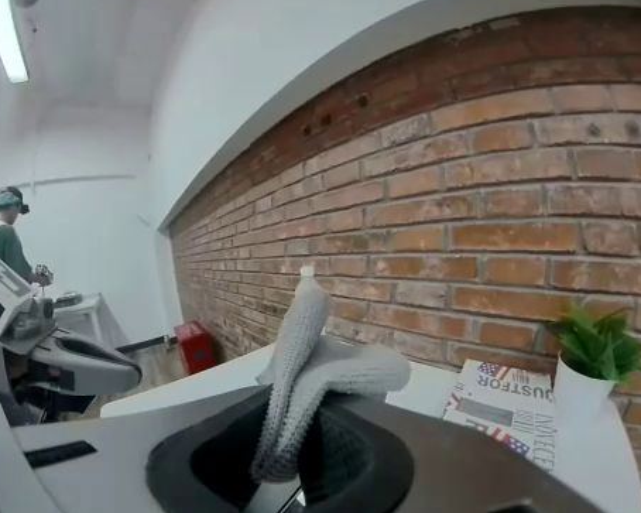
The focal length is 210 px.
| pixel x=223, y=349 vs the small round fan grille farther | not in this picture |
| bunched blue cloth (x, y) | no bunched blue cloth in view |
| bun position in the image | can't see any bun |
| distant one of pixel x=284, y=142, the cloth | pixel x=284, y=142 |
